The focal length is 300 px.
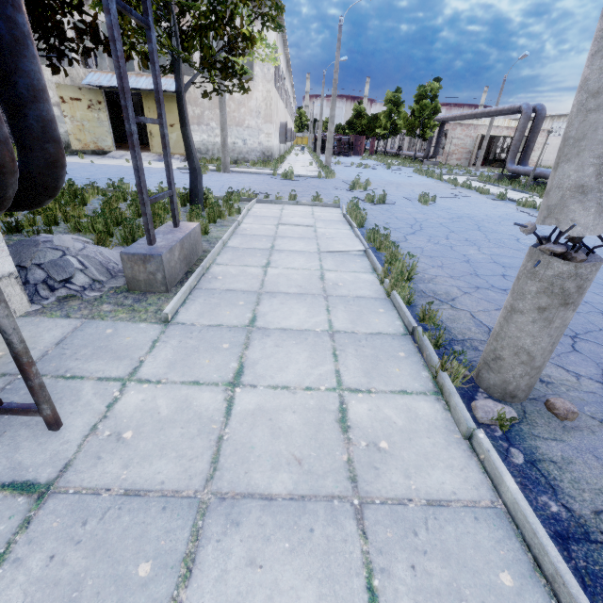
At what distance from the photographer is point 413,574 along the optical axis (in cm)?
168

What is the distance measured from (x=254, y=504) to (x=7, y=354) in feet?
9.81

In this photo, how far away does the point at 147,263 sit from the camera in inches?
164

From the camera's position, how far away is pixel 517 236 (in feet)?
28.6

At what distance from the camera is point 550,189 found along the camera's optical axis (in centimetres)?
231

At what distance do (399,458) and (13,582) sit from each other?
236 cm

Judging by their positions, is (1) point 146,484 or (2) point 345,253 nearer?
(1) point 146,484

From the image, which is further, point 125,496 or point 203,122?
point 203,122

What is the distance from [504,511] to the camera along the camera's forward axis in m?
2.01

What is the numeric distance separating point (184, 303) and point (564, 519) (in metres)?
4.23

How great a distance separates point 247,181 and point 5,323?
15.0 metres

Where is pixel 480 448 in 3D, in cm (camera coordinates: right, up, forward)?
(138, -112, 231)

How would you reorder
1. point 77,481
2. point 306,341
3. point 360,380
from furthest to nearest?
point 306,341
point 360,380
point 77,481

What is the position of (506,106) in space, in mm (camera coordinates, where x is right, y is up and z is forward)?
(15813, 15014, 23266)

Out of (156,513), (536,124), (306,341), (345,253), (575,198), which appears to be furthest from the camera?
(536,124)

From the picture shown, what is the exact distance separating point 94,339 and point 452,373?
3813mm

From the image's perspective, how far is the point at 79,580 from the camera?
1.57 meters

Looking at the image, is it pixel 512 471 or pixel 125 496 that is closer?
pixel 125 496

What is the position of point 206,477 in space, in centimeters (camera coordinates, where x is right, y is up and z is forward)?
(-66, -122, 209)

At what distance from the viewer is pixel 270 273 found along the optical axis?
17.2 feet

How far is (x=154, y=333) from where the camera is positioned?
3.52 m

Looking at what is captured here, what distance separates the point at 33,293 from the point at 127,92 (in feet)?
9.32

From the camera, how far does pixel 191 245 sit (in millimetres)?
5250
